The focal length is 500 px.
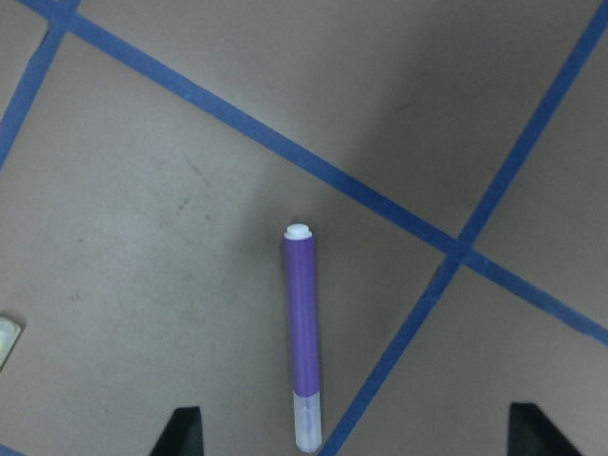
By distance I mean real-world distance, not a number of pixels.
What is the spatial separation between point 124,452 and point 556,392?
267 millimetres

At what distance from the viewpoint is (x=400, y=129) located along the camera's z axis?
27.1 centimetres

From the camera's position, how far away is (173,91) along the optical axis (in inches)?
10.34

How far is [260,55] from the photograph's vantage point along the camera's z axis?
261 mm

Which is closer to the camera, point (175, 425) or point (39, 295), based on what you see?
point (175, 425)

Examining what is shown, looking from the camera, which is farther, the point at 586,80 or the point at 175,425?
the point at 586,80

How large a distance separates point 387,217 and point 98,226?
15.8cm

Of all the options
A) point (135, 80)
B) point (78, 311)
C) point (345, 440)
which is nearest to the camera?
point (135, 80)

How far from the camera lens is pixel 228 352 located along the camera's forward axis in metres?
0.29

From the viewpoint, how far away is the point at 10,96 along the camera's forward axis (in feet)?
0.85

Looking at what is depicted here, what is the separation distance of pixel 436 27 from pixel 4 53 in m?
0.22

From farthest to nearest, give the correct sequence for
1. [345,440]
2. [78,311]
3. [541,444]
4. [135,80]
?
[345,440]
[78,311]
[135,80]
[541,444]

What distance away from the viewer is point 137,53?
258 millimetres

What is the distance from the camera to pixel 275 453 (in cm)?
30.6

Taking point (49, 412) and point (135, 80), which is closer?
point (135, 80)

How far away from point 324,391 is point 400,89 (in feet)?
0.59

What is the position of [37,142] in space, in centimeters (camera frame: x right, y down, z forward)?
(-13.9, -4.5, 26.4)

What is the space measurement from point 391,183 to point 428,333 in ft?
0.30

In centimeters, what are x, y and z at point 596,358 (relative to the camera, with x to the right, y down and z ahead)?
(18.0, 8.0, 30.3)

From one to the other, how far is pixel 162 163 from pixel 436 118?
14.9 centimetres

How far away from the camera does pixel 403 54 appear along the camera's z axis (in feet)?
0.87

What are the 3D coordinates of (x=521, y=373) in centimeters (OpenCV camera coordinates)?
(13.3, 8.9, 30.3)

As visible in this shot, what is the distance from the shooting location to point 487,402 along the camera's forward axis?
306 mm
